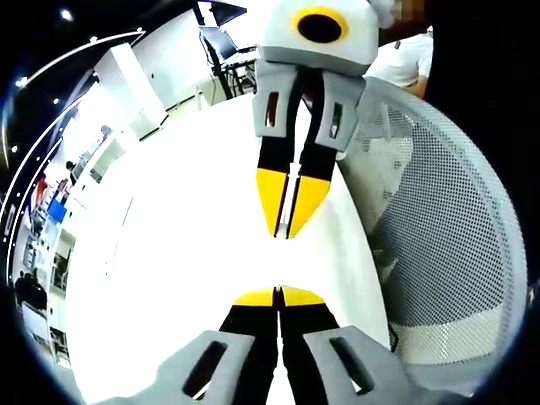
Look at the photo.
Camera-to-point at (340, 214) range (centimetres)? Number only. 25.7
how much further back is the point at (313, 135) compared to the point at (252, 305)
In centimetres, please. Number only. 3.4
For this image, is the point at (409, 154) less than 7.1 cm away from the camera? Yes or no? no
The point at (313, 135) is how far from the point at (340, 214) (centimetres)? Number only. 17.1
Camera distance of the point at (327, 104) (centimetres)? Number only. 10.5
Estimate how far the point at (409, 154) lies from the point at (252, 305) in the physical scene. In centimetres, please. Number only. 23.9
